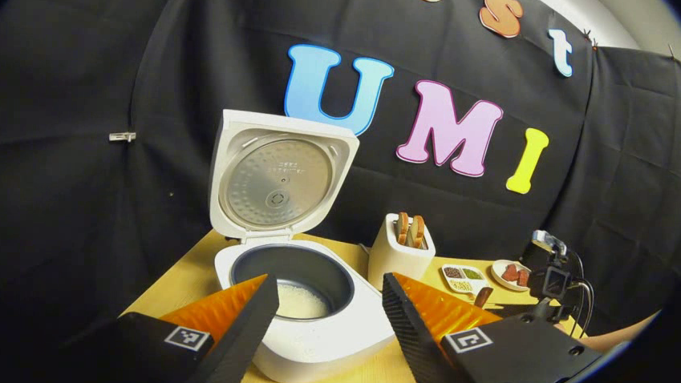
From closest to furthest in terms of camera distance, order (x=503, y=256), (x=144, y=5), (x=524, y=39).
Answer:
(x=144, y=5)
(x=524, y=39)
(x=503, y=256)

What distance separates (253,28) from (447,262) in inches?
42.43

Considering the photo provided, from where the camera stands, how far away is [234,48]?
61.2 cm

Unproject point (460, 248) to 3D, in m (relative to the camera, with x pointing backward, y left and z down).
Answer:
(-0.932, -0.478, 0.273)

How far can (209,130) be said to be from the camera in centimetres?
69.6

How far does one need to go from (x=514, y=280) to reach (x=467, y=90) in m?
0.76

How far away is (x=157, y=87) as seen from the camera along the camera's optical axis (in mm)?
595

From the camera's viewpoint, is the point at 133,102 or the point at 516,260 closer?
the point at 133,102

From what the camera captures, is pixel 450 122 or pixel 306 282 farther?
pixel 450 122

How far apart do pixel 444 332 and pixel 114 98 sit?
0.88 m

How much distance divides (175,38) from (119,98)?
0.29 meters

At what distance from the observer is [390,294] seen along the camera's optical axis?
0.450 ft

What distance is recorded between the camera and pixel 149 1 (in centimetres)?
38.9

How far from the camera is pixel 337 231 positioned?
33.67 inches

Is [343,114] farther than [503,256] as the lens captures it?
No

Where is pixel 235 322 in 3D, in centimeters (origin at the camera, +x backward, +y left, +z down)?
(-9.3, 4.5, 6.8)

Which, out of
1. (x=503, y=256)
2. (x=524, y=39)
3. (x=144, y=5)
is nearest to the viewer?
(x=144, y=5)

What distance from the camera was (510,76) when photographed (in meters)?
0.70

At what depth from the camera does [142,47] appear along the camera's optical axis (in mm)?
487

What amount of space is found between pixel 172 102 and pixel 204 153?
0.22 meters

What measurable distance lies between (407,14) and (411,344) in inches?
35.57

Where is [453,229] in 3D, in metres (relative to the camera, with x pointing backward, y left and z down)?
(-0.895, -0.425, 0.173)

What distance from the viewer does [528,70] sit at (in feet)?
2.26
